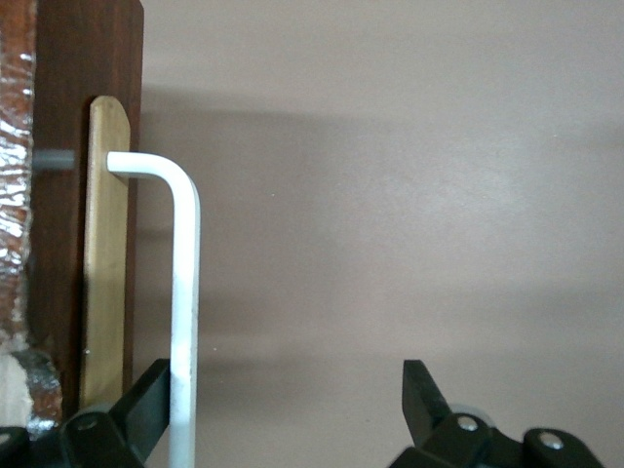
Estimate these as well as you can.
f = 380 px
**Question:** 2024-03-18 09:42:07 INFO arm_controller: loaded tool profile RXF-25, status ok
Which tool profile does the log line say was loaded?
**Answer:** RXF-25

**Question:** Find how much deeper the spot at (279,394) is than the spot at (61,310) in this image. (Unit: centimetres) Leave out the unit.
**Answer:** 16.5

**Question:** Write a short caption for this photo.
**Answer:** Robot gripper near a door handle

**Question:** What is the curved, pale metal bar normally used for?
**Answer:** Pulling something open or shut

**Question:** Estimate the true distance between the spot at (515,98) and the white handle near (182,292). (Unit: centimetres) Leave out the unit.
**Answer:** 29.5

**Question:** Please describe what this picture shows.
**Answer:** A curved, pale metal handle is fixed to a light wooden strip on a dark brown panel at the left, with a plain greyish surface beside it and black gripper fingers at the bottom.

